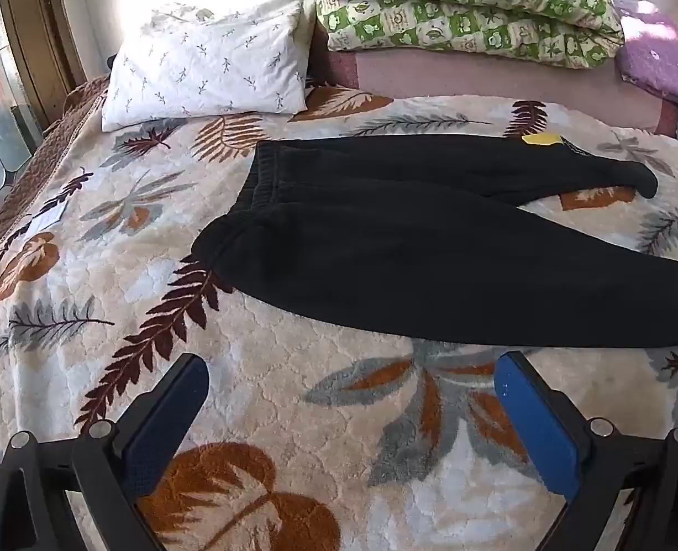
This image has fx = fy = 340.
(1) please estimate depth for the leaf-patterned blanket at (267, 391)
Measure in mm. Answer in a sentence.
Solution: The estimated depth of the leaf-patterned blanket at (267, 391) from the camera is 211 millimetres.
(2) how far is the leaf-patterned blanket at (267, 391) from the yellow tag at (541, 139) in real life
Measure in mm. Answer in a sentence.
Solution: As the crow flies, the yellow tag at (541, 139) to the leaf-patterned blanket at (267, 391) is 429 millimetres.
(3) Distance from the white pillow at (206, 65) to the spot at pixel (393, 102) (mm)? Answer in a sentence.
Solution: The vector from the spot at pixel (393, 102) to the white pillow at (206, 65) has a length of 306 millimetres.
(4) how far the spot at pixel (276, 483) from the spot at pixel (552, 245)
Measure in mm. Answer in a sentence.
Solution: The spot at pixel (276, 483) and the spot at pixel (552, 245) sit about 286 millimetres from each other.
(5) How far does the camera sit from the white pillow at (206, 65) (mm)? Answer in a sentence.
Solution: The distance between the lens and the white pillow at (206, 65) is 423 millimetres.
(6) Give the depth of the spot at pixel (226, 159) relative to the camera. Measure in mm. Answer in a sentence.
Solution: The depth of the spot at pixel (226, 159) is 407 millimetres.
